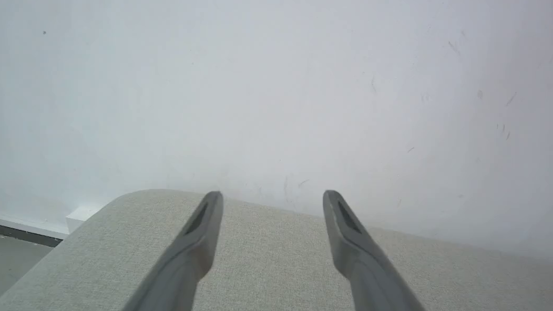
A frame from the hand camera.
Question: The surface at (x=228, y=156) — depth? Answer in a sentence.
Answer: Judging by eye, the surface at (x=228, y=156) is 22.8 in from the camera.

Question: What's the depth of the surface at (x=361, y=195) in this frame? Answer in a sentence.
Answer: The photo places the surface at (x=361, y=195) at a depth of 23.0 in.

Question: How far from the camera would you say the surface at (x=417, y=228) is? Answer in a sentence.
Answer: From the viewpoint of this photo, the surface at (x=417, y=228) is 23.9 in away.

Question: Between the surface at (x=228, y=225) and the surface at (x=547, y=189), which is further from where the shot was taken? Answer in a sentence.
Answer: Comparing the surface at (x=547, y=189) with the surface at (x=228, y=225), the object at greater depth is the surface at (x=547, y=189).

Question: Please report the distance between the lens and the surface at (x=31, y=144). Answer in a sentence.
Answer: The distance between the lens and the surface at (x=31, y=144) is 24.7 in.

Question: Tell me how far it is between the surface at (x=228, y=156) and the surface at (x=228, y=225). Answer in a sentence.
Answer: The distance from the surface at (x=228, y=156) to the surface at (x=228, y=225) is 8.5 in.

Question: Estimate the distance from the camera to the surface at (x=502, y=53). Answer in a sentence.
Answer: The surface at (x=502, y=53) has a depth from the camera of 17.4 in.

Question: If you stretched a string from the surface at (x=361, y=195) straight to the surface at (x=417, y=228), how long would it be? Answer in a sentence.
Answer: Going straight from the surface at (x=361, y=195) to the surface at (x=417, y=228) covers 6.6 in.

